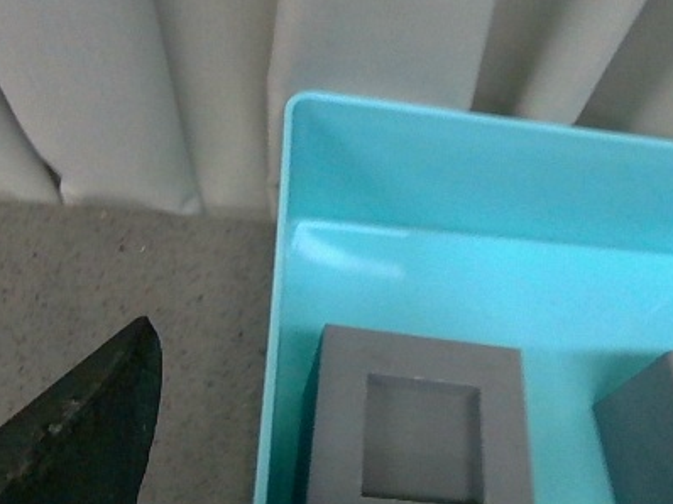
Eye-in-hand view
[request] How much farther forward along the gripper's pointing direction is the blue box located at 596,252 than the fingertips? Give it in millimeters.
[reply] About 304 millimeters along the axis.
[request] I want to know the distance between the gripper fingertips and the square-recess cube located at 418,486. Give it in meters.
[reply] The square-recess cube located at 418,486 is 0.189 meters away.
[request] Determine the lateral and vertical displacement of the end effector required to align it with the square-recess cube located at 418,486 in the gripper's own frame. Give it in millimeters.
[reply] Move the gripper 9 millimeters right and 161 millimeters down.
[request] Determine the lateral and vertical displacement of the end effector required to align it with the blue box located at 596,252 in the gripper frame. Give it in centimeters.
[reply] The alignment correction needed for the blue box located at 596,252 in the gripper's frame is 14.3 centimeters right and 18.6 centimeters down.
